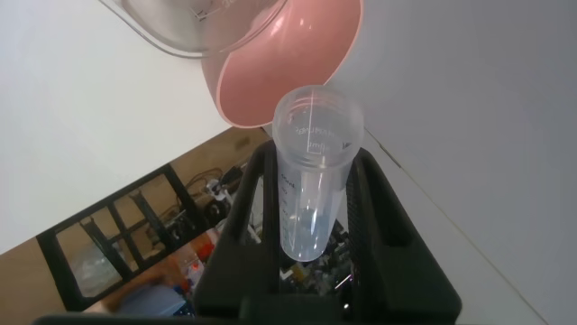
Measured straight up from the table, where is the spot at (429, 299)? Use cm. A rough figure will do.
23 centimetres
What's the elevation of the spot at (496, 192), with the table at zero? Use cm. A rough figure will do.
27 centimetres
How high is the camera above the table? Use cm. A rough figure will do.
20 centimetres
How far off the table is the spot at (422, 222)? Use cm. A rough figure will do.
27 centimetres
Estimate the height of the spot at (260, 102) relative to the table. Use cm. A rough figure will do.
6 centimetres
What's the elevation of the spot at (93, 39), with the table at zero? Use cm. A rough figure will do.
0 centimetres
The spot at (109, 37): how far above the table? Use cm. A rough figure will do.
0 centimetres
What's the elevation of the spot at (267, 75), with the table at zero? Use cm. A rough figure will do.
3 centimetres
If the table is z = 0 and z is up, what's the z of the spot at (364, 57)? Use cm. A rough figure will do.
6 centimetres
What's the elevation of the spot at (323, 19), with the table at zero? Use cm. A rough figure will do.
4 centimetres
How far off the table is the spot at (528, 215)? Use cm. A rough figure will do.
31 centimetres
